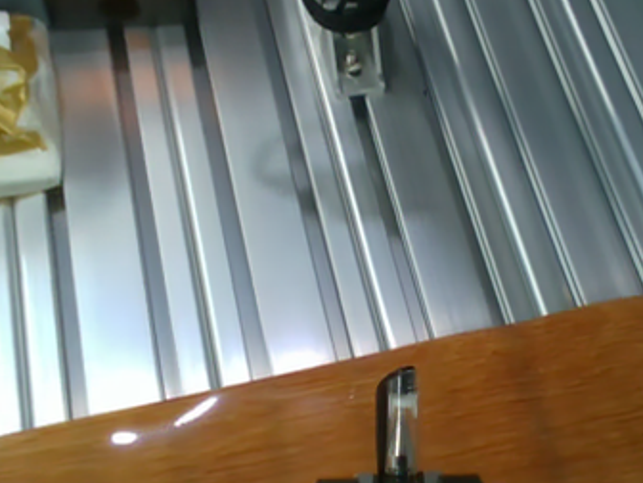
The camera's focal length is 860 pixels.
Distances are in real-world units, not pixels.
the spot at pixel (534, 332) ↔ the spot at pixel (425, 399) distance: 6.5 centimeters
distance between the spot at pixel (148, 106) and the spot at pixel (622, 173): 25.9 centimeters
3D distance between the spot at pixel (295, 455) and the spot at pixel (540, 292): 14.7 centimeters
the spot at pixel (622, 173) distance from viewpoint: 46.3 centimeters
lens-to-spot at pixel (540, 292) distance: 42.8 centimeters
